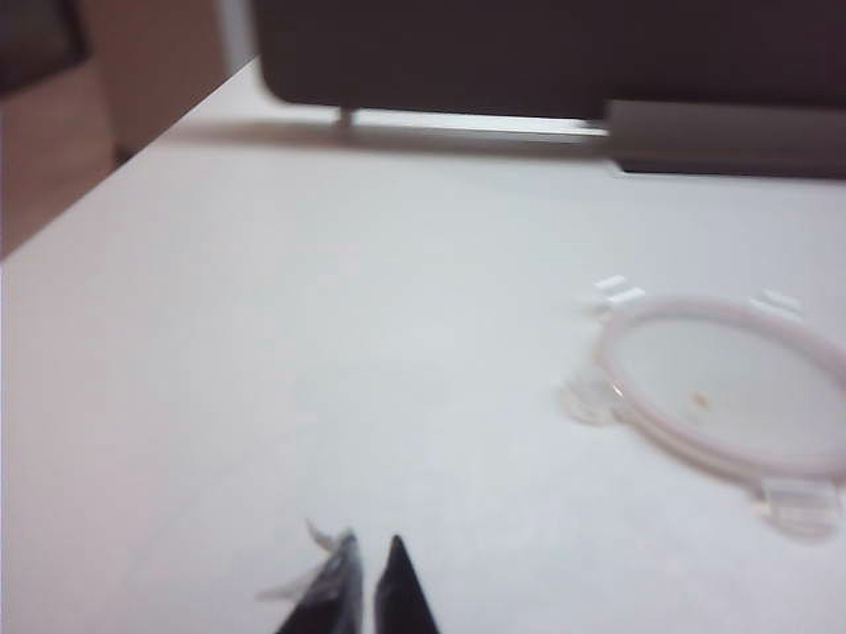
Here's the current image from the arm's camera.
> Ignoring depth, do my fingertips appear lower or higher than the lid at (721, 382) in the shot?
lower
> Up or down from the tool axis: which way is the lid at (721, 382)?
down
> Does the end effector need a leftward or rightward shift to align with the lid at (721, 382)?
right
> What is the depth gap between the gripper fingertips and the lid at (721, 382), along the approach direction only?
approx. 22.4 centimeters
